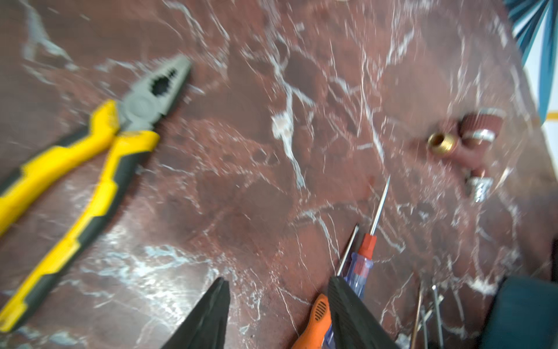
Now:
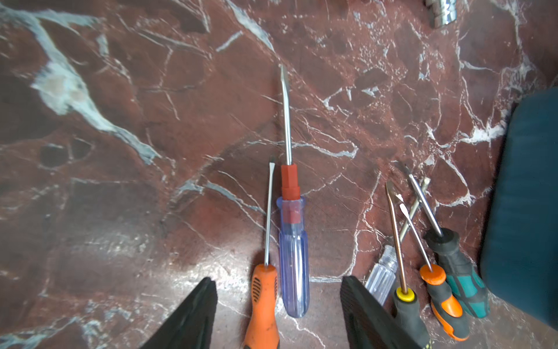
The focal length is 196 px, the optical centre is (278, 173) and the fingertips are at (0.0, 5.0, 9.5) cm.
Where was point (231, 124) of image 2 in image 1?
[346, 190]
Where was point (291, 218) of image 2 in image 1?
[360, 271]
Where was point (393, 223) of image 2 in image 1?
[416, 314]
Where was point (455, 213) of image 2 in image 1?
[450, 339]
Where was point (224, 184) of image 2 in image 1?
[327, 224]
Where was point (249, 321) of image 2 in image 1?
[298, 336]
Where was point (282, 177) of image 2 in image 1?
[363, 240]
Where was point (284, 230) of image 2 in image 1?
[350, 277]
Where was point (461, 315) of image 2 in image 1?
out of view
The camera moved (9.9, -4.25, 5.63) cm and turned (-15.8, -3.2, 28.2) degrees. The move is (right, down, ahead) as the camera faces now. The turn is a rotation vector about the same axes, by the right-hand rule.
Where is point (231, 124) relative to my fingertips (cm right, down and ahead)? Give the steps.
In image 1: (346, 190)
Lens distortion: small
Corrected for the turn = (346, 190) rotated by (15.8, 3.2, -28.2) degrees = (347, 98)
Parallax in x = 347 - 231 = 116 px
Pixels from centre = 347 - 278 = 69 px
Depth = (focal length * move right - pixels from centre * move ahead) / parallax = (196 * 9.9 - 69 * 5.63) / 116 = (1940.4 - 388.47) / 116 = 1551.93 / 116 = 13.4 cm
Right of the camera ≈ -3.2 cm
Down from the camera ≈ -3.1 cm
Offset = (right, down, depth) - fingertips = (-3.2, -3.1, 13.4) - (0.0, 5.0, 9.5) = (-3.2, -8.1, 3.9) cm
Between the fingers? no
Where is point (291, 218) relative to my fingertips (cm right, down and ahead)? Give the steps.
In image 1: (360, 271)
Lens distortion: small
Corrected for the turn = (360, 271) rotated by (15.8, 3.2, -28.2) degrees = (390, 165)
Parallax in x = 390 - 291 = 99 px
Pixels from centre = 390 - 278 = 112 px
Depth = (focal length * move right - pixels from centre * move ahead) / parallax = (196 * 9.9 - 112 * 5.63) / 99 = (1940.4 - 630.56) / 99 = 1309.84 / 99 = 13.2 cm
Right of the camera ≈ 0.9 cm
Down from the camera ≈ 2.8 cm
Offset = (right, down, depth) - fingertips = (0.9, 2.8, 13.2) - (0.0, 5.0, 9.5) = (0.9, -2.2, 3.7) cm
Between the fingers? no
